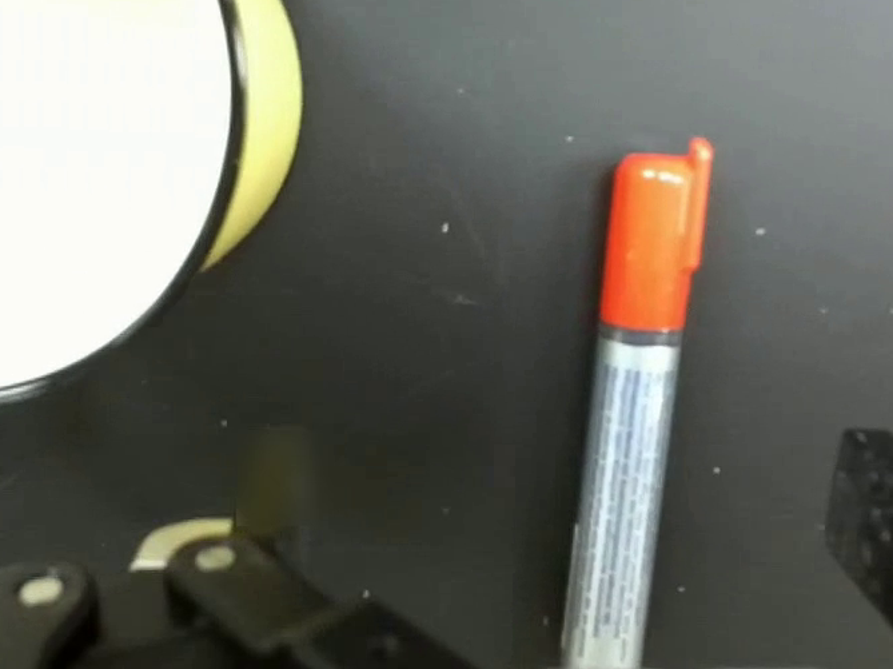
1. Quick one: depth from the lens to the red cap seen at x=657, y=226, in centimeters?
Around 20.5 centimeters
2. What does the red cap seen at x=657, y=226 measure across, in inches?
Around 0.8 inches
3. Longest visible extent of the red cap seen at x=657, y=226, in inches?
Around 1.4 inches
